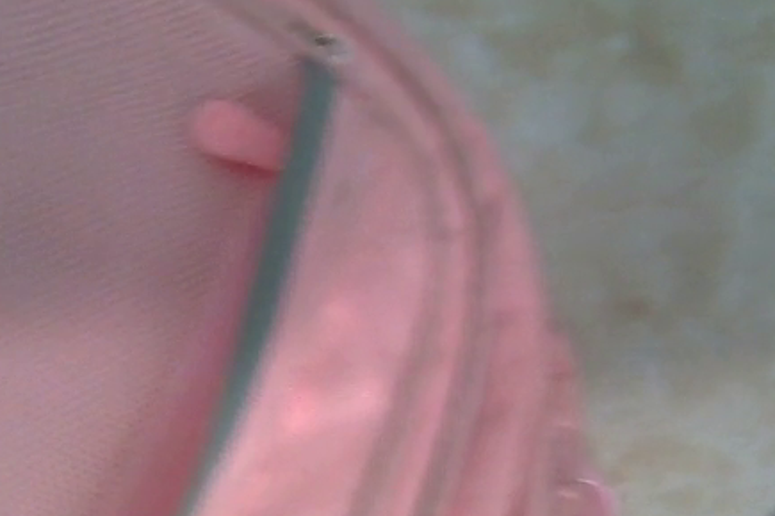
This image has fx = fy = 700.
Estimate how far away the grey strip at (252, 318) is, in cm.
17.4
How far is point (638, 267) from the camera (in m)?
0.34
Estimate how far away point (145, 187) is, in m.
0.16
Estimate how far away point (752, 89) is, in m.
0.38
